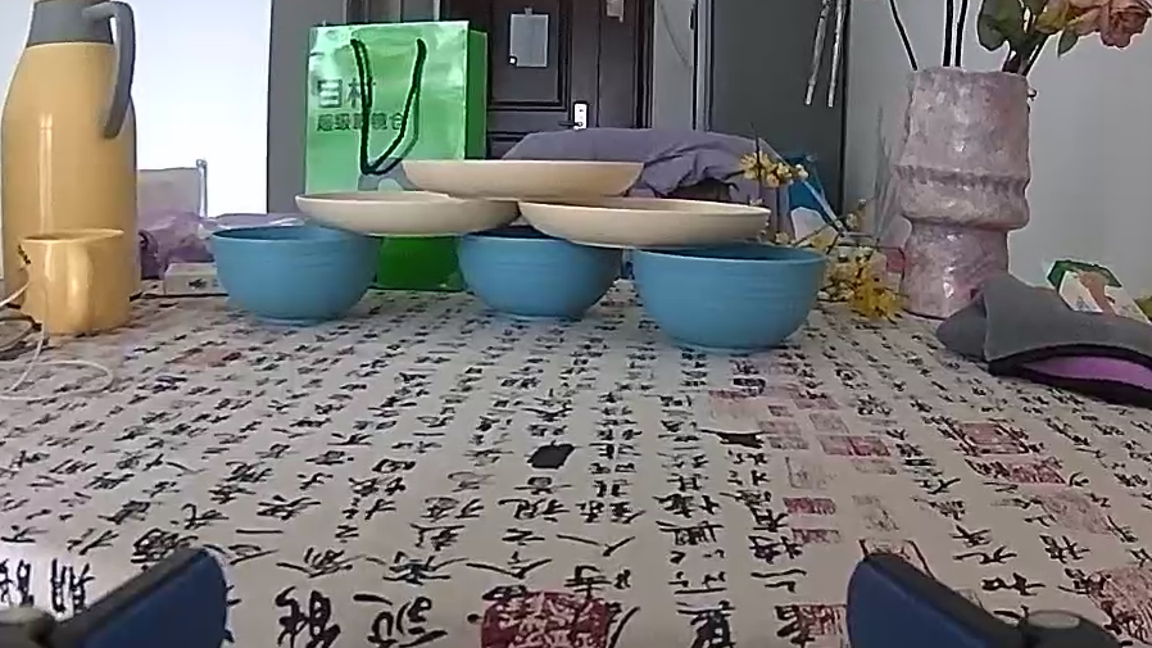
the on-screen vertical direction for getting the yellow cup to the green bag at (398, 93) is up
Left/right direction to push the yellow cup to the vase: right.
In image terms, the vertical direction the vase must move to reach the blue bowl at (747, 295) is down.
To place the vase at the blue bowl at (747, 295), the robot would have to move it horizontally to the left in the image.
To be in the horizontal centre of the wrist-camera image, the green bag at (398, 93) would need to be nudged to the right.
